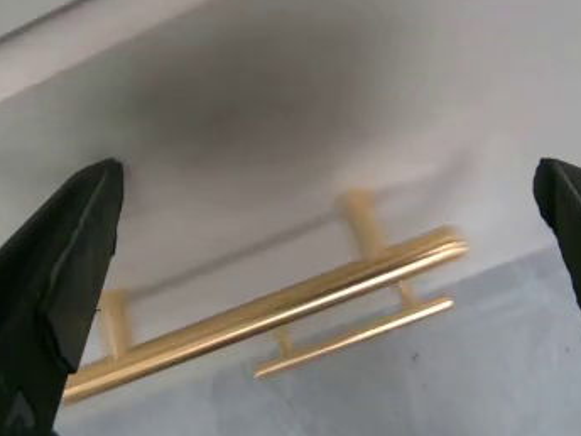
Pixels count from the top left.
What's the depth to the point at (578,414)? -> 56.2 centimetres
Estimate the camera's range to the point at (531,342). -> 58.3 centimetres
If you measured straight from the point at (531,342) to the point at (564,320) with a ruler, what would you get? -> 4.1 centimetres
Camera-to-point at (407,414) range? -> 60.2 centimetres
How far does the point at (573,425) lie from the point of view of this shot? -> 56.2 centimetres
